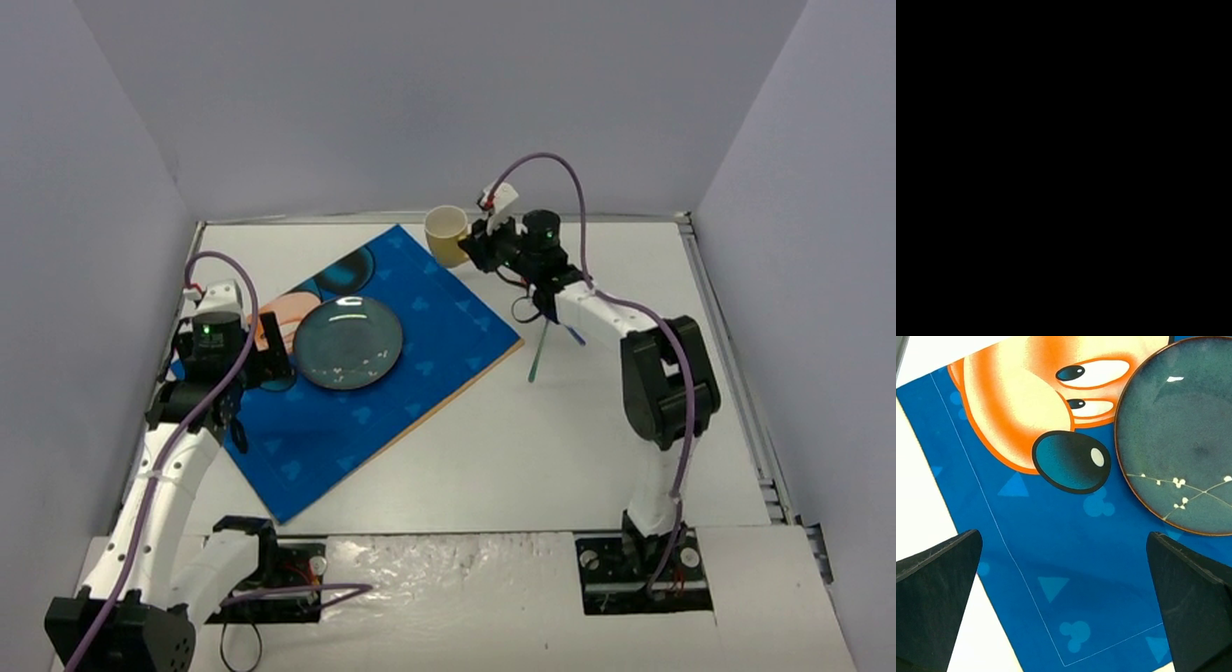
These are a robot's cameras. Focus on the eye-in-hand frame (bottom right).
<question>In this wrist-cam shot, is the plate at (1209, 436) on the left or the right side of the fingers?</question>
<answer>right</answer>
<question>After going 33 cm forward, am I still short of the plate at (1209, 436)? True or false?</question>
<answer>False</answer>
